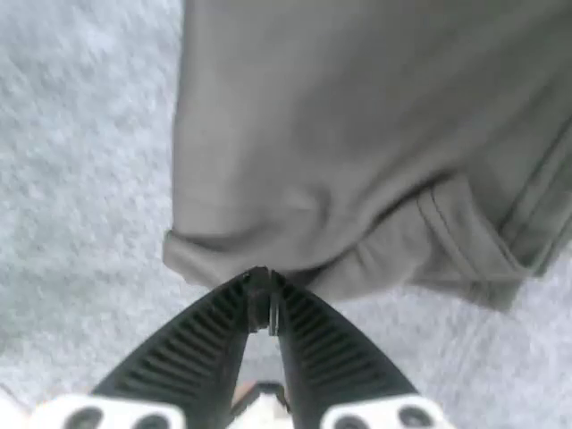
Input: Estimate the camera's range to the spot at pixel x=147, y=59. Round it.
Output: Estimated at 16 cm.
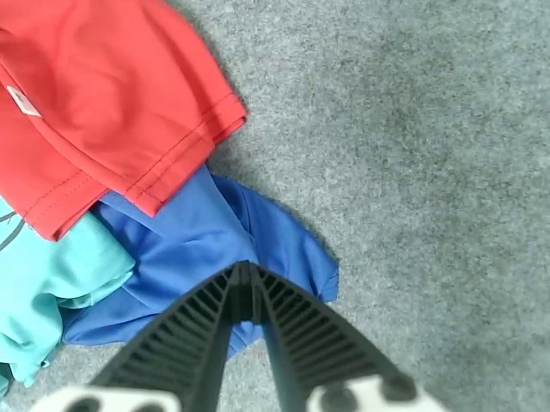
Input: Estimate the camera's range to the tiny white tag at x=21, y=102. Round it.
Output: Estimated at 19 cm.
